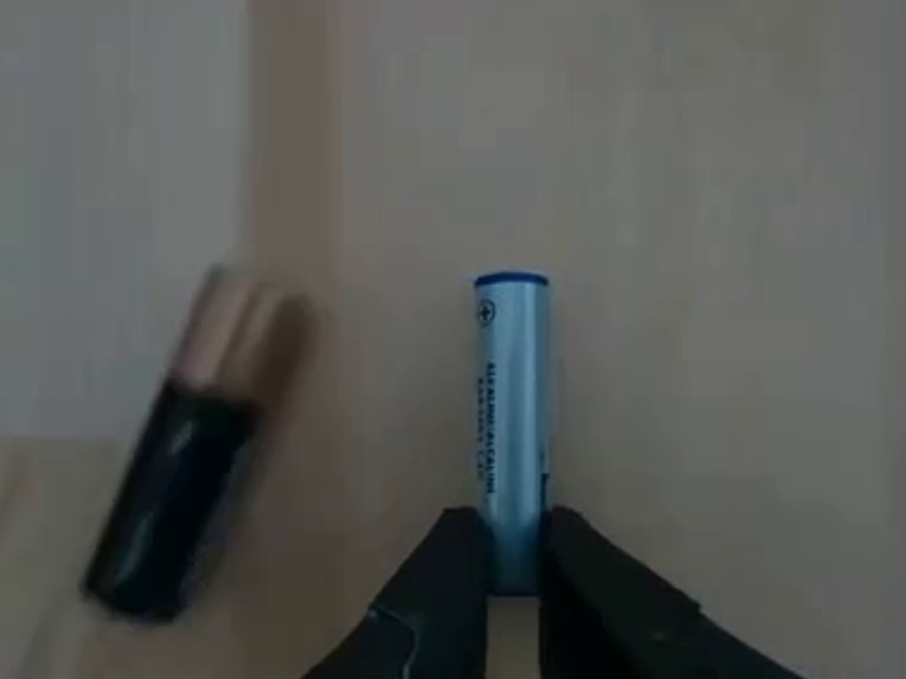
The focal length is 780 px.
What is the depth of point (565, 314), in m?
0.114
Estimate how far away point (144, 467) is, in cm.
10.2
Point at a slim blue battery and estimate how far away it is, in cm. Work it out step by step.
Position in the image: (510, 407)
Opposite edges: (513, 273), (513, 596)
Size in pixels = 596 − 273 = 323 px
Actual size ≈ 4.1 cm
Distance from the camera = focal length × actual size / size in pixels = 780 × 4.1 / 323 = 9.9 cm
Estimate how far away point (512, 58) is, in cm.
11.6
